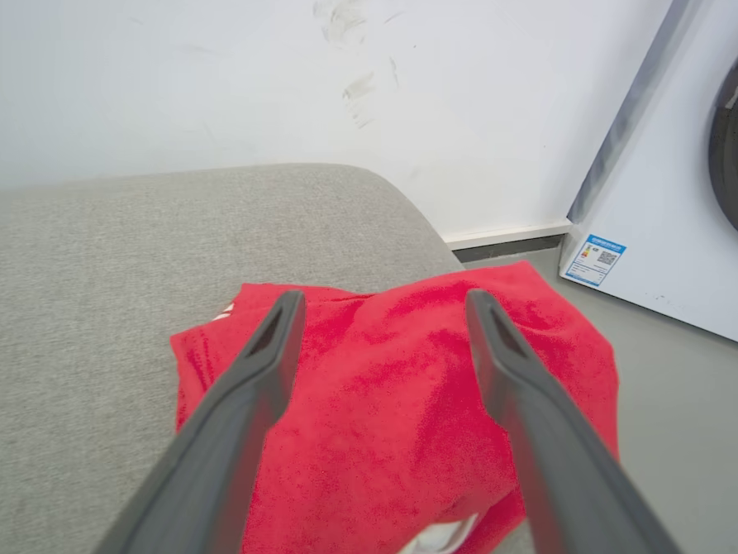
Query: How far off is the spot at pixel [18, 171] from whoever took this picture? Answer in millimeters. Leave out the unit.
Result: 492
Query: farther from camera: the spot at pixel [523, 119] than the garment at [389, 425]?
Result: Yes.
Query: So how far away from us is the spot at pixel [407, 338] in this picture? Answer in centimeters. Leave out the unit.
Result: 20.3
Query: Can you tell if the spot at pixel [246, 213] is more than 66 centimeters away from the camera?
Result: No.
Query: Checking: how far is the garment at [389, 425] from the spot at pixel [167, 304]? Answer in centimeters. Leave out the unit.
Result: 16.1
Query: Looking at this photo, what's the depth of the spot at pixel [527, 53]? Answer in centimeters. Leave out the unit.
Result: 59.9
